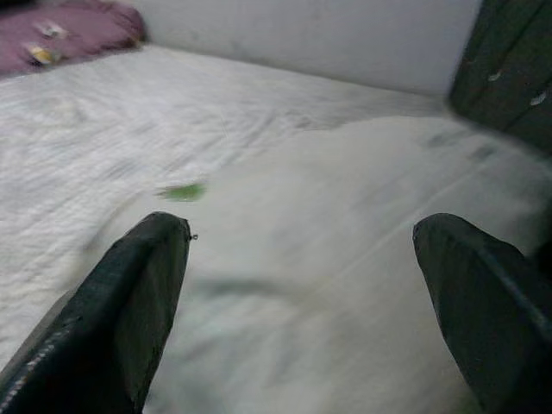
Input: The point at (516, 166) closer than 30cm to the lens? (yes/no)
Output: no
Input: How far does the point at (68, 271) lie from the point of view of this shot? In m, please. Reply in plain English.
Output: The distance from the camera to the point at (68, 271) is 0.393m.
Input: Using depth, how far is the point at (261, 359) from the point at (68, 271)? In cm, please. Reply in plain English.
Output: Going straight from the point at (261, 359) to the point at (68, 271) covers 29.4cm.
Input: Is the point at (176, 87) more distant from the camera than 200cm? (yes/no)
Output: no
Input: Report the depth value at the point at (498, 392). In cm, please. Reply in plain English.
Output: The point at (498, 392) sits 6.8cm from the camera.
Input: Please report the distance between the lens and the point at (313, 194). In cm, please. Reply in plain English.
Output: The camera sees the point at (313, 194) at a depth of 28.7cm.
